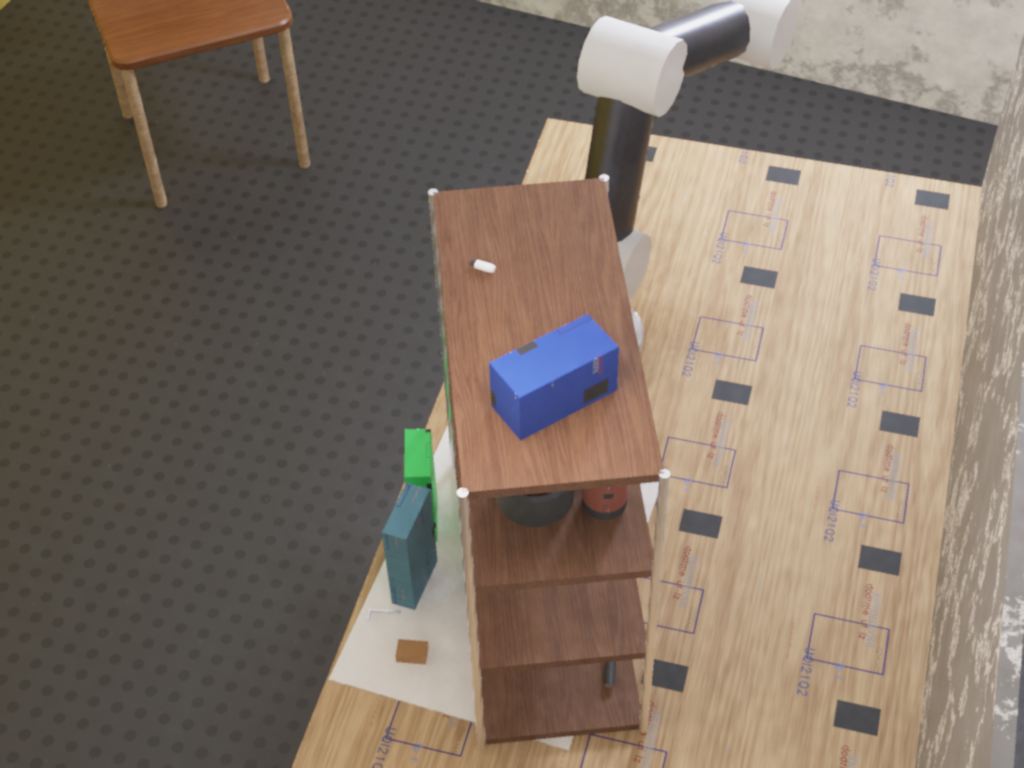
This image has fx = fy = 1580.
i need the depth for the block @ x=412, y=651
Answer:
2.16 m
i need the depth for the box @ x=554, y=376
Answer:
1.67 m
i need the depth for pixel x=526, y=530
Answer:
1.85 m
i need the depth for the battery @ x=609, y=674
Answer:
2.12 m
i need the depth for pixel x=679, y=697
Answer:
2.13 m
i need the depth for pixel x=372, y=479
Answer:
3.43 m
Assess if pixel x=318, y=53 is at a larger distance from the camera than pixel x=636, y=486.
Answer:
yes
